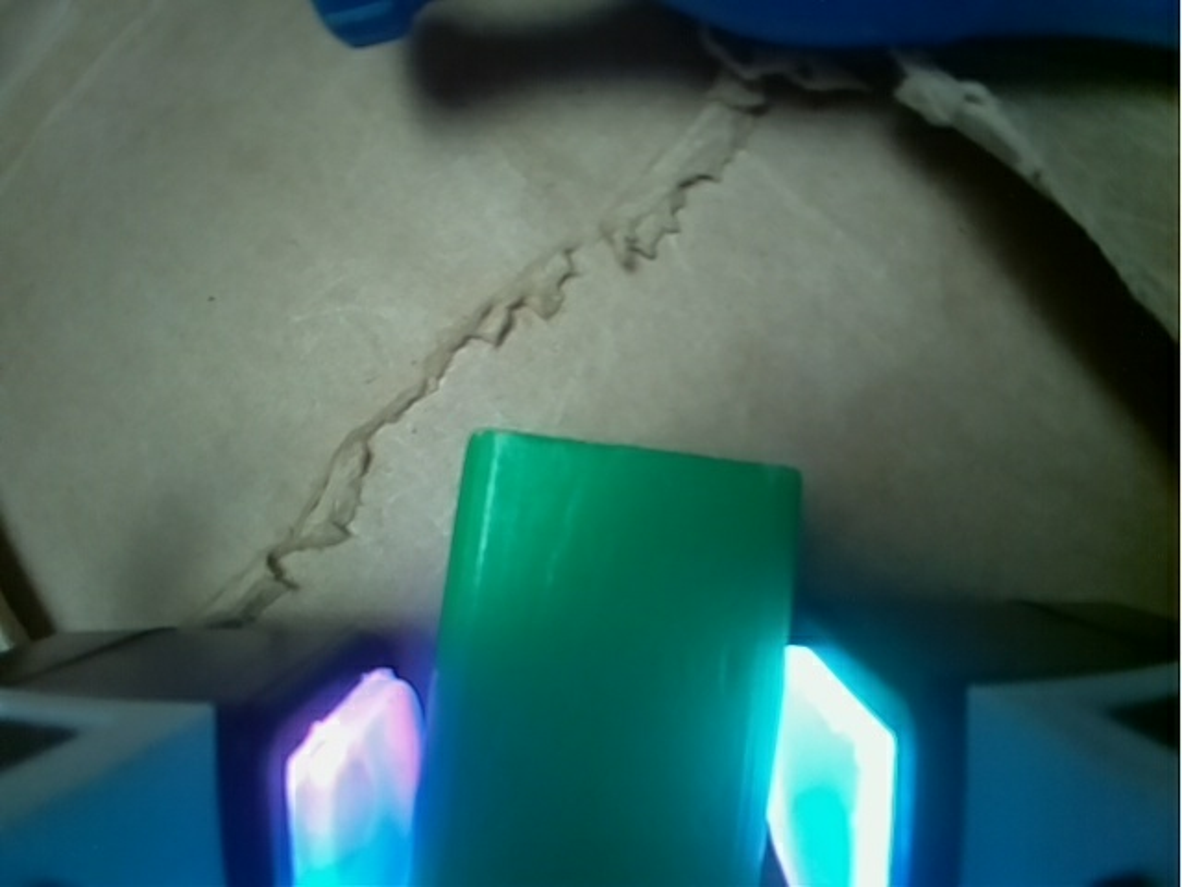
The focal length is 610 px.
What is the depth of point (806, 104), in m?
0.067
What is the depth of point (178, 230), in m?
0.072
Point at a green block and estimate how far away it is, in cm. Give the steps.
Location: (604, 710)
Edges: (438, 656), (779, 692)
Span in the image = √((779 − 438)² + (692 − 656)²) = 343 px
Physical span ≈ 3.0 cm
Distance from the camera = focal length × physical span / span in the image = 610 × 3.0 / 343 = 5.3 cm
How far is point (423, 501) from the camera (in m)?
0.067
